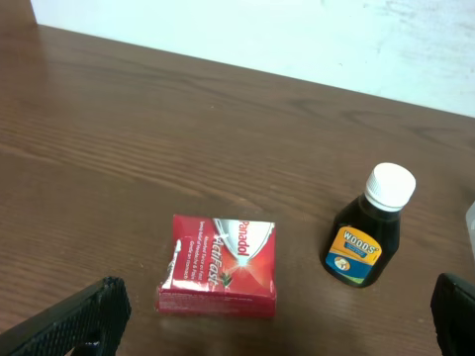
the red box how wide
a: 0.129 meters
b: 0.078 meters
b: 0.078 meters
How wide do my fingers need to spread to hold the small dark brown bottle?
a: 0.032 meters
b: 0.047 meters
c: 0.068 meters
d: 0.022 meters
b: 0.047 meters
width of the white cap?
a: 0.015 meters
b: 0.063 meters
c: 0.030 meters
c: 0.030 meters
